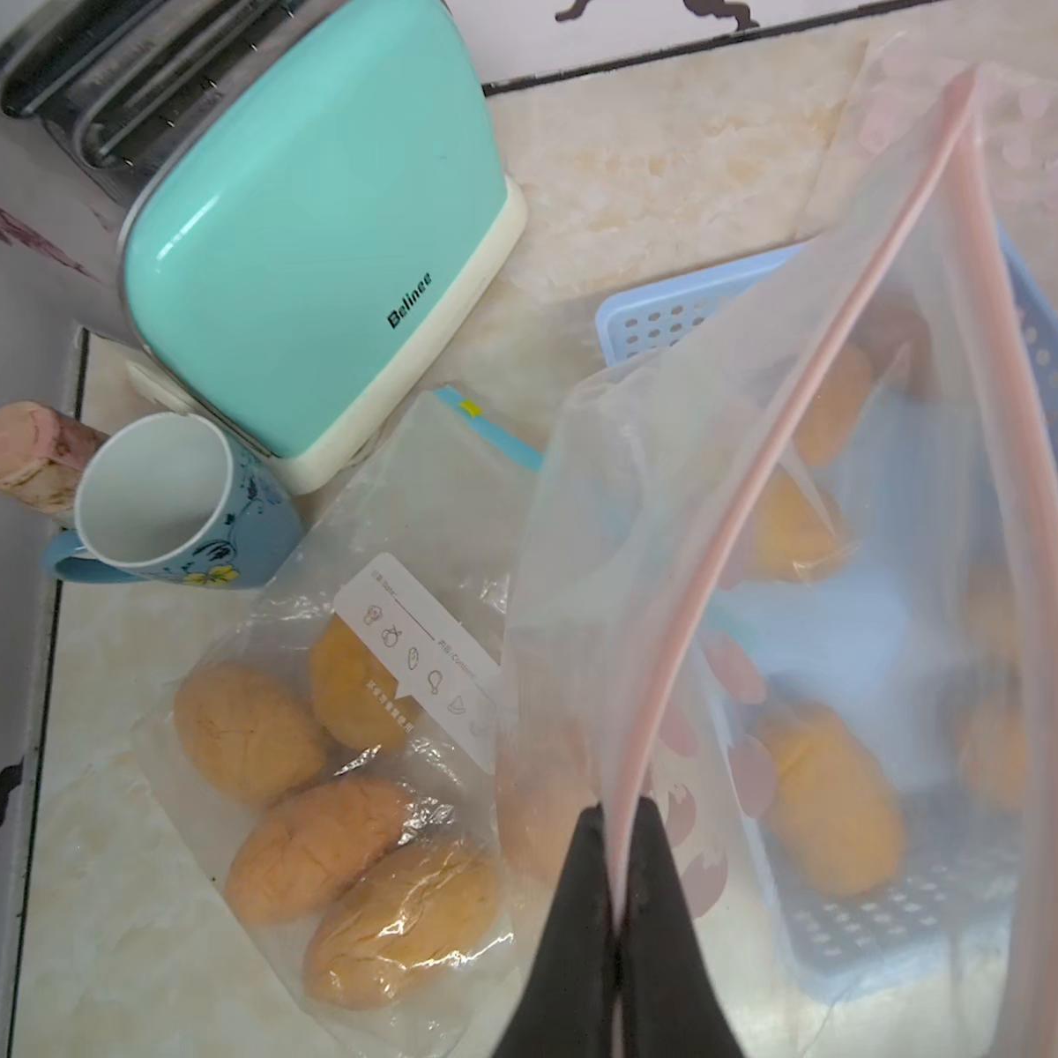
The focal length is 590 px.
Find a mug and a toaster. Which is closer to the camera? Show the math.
Mug: at (182, 509), depth ≈ 33.3 cm
Toaster: at (228, 170), depth ≈ 26.1 cm
Compare the depths: 26.1 < 33.3
Closer to the camera: toaster
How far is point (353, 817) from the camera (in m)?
0.294
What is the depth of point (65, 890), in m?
0.335
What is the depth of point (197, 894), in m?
0.333
